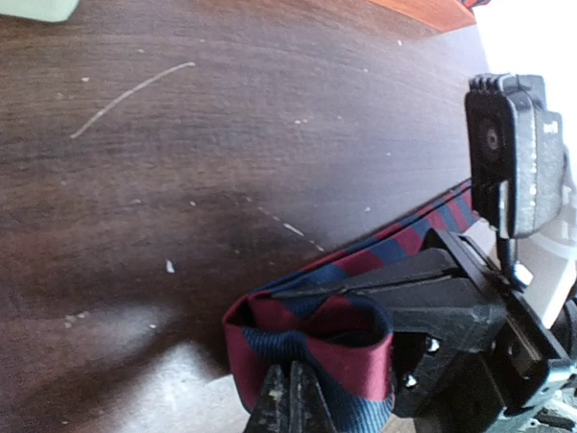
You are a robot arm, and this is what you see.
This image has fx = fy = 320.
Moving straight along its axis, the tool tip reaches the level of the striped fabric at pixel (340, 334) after 1.4 cm.
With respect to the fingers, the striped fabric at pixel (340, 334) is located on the right.
